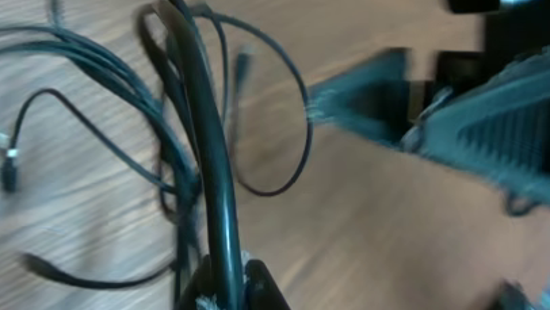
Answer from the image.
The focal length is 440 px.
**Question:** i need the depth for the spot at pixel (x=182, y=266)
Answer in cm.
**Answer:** Somewhere near 36.8 cm.

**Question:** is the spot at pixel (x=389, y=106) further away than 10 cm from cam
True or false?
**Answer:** true

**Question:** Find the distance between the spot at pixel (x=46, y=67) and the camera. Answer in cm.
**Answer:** Estimated at 33.0 cm.

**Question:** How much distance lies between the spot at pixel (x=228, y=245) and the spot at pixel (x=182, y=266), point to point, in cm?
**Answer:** I'd say 30.3 cm.

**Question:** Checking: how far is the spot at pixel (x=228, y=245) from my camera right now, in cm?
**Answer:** Looks like 8.3 cm.

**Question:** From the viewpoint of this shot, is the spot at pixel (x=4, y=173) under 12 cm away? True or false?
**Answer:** false

